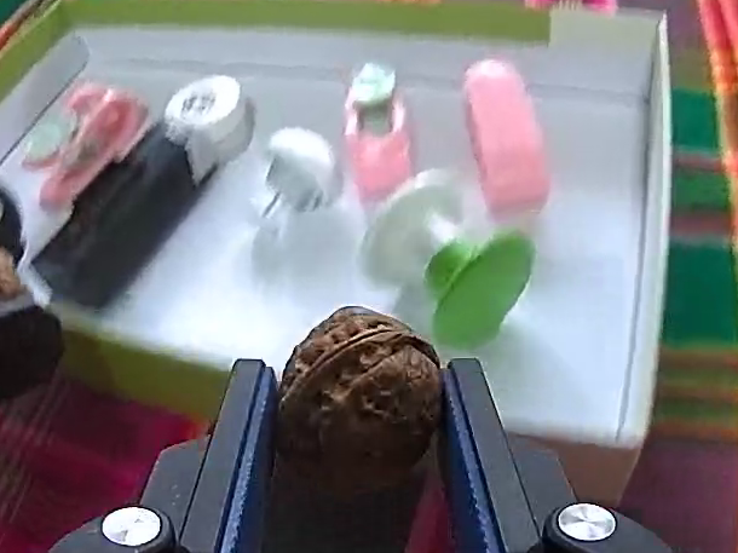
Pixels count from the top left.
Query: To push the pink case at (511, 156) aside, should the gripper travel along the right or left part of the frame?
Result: Right.
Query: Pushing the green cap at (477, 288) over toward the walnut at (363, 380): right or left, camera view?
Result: Left.
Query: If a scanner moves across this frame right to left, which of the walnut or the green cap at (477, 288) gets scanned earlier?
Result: The green cap.
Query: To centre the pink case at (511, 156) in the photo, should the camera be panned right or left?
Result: Right.
